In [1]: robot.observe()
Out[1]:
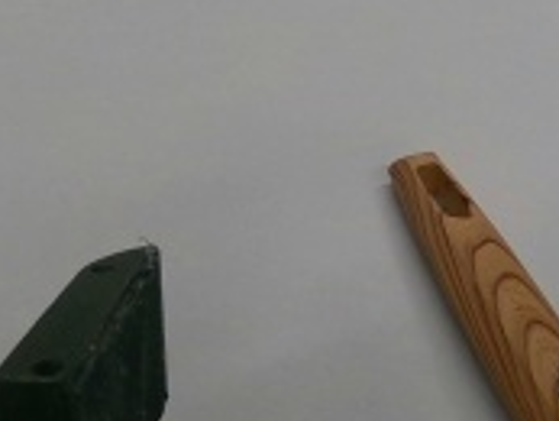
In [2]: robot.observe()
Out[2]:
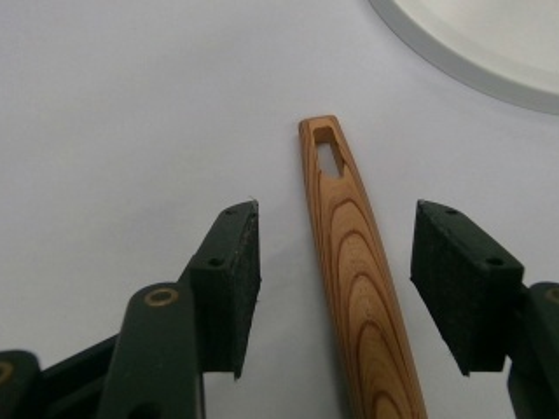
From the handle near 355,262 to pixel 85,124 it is 12 cm.
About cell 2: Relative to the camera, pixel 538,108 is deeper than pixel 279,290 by 2 cm.
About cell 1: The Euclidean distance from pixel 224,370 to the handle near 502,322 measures 7 cm.
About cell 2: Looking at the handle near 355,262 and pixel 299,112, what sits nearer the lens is the handle near 355,262.
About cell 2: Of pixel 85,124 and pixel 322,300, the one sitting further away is pixel 85,124.
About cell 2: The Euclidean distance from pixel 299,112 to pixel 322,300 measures 8 cm.
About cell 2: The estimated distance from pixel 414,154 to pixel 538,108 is 6 cm.
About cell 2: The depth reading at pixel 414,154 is 15 cm.
